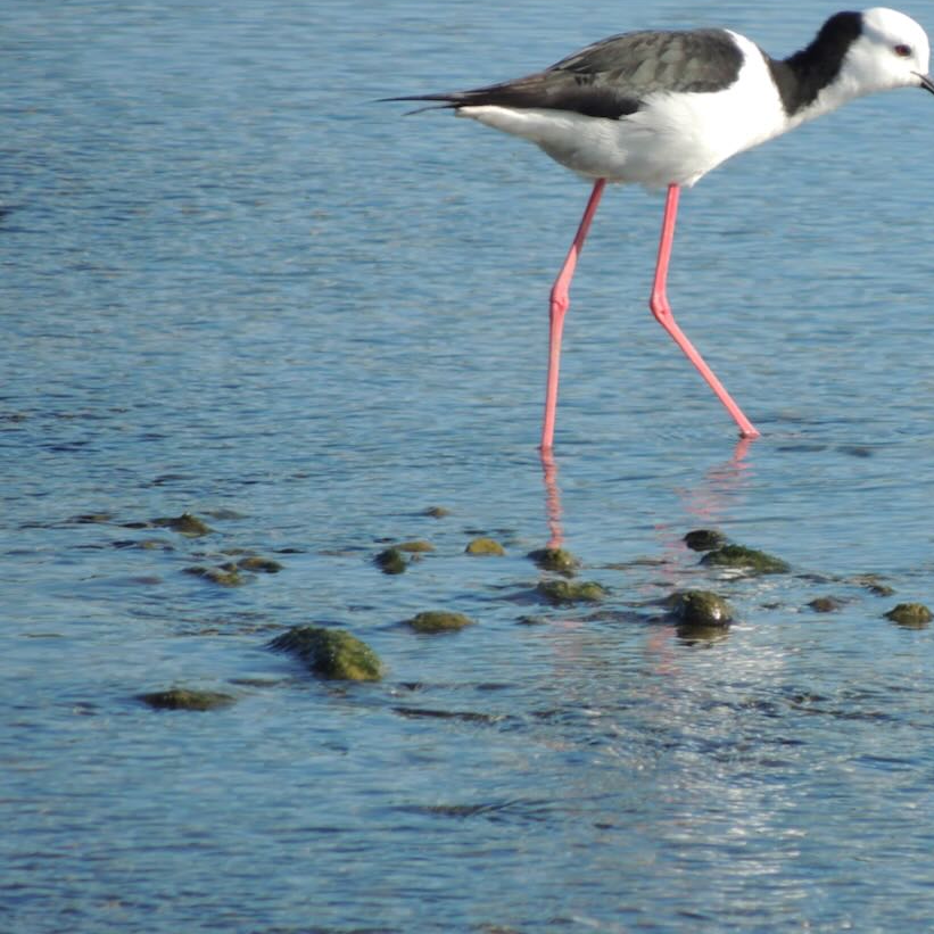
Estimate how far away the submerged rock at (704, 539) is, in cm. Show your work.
Edge pixels: (682, 540), (727, 540)
Physical size ~ 13.9 cm
Size in pixels = 727 - 682 = 45 px
Focal length ~ 4900 px
Distance from the camera = focal length * physical size / size in pixels = 4900 * 13.9 / 45 = 1513.6 cm
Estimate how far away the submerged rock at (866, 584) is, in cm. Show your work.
Edge pixels: (846, 577), (894, 593)
Physical size ~ 14.9 cm
Size in pixels = sqrt((894 - 846)**2 + (593 - 577)**2) = 51 px
Distance from the camera = focal length * physical size / size in pixels = 4900 * 14.9 / 51 = 1431.6 cm
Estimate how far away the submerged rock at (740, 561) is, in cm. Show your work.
Edge pixels: (706, 551), (789, 571)
Physical size ~ 25.7 cm
Size in pixels = sqrt((789 - 706)**2 + (571 - 551)**2) = 85 px
Distance from the camera = focal length * physical size / size in pixels = 4900 * 25.7 / 85 = 1481.5 cm
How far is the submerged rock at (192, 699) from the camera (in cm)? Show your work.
Edge pixels: (138, 697), (235, 701)
Physical size ~ 24.3 cm
Size in pixels = sqrt((235 - 138)**2 + (701 - 697)**2) = 97 px
Distance from the camera = focal length * physical size / size in pixels = 4900 * 24.3 / 97 = 1227.5 cm
